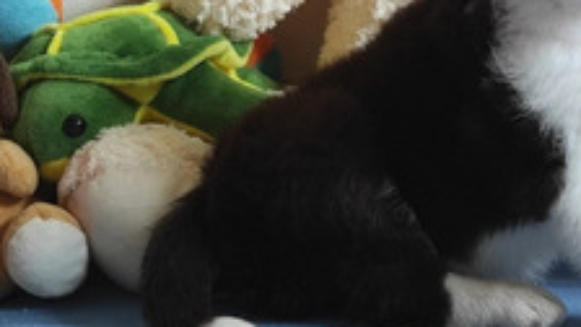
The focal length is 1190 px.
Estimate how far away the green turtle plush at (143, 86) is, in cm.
61.2
